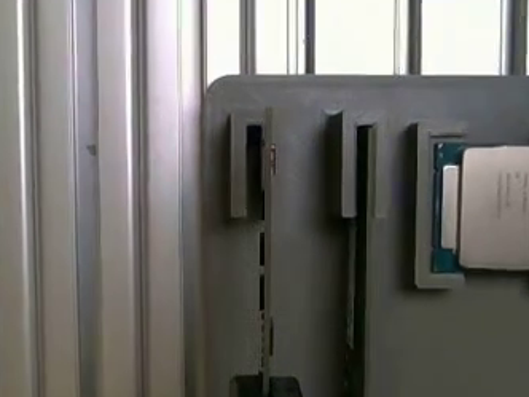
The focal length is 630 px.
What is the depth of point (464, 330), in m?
0.230
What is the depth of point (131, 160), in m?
0.236
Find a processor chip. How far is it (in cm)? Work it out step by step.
Location: (517, 187)
Endpoints: (514, 147), (514, 270)
Size in pixels = 270 − 147 = 123 px
Physical size ≈ 4.2 cm
Distance from the camera = focal length × physical size ÷ size in pixels = 630 × 4.2 ÷ 123 = 21.5 cm
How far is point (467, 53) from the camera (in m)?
0.231
